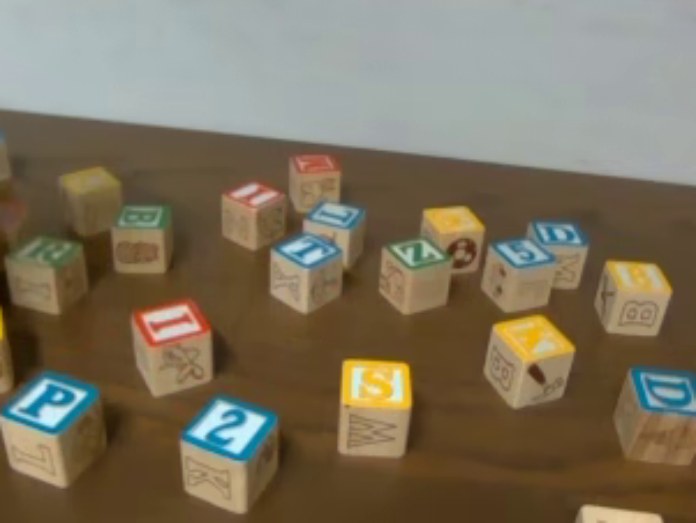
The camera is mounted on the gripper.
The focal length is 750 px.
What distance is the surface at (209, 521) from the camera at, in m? Approximately 0.295 m.
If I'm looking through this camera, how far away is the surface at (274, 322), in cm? Approximately 41.1 cm.
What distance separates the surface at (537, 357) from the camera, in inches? Approximately 13.8 in.
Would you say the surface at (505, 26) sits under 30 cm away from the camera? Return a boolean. False
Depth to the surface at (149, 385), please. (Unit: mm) Approximately 360 mm.
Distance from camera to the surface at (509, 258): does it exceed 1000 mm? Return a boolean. False
